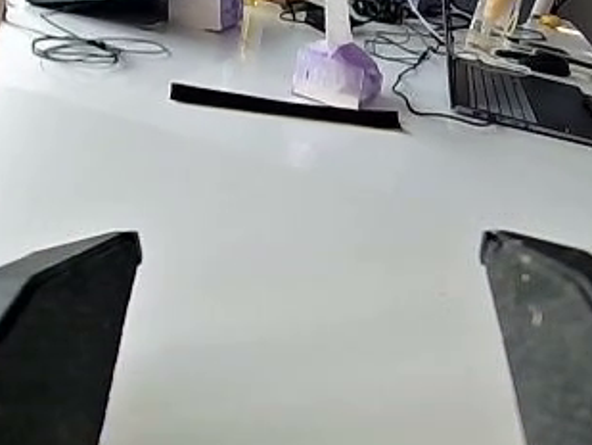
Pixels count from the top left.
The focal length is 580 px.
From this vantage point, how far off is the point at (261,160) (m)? 0.548 m
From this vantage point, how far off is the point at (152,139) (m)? 0.549 m
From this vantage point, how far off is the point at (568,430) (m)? 0.071 m
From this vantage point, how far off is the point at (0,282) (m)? 0.075 m
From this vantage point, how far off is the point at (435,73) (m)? 0.918 m
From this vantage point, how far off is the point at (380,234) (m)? 0.468 m
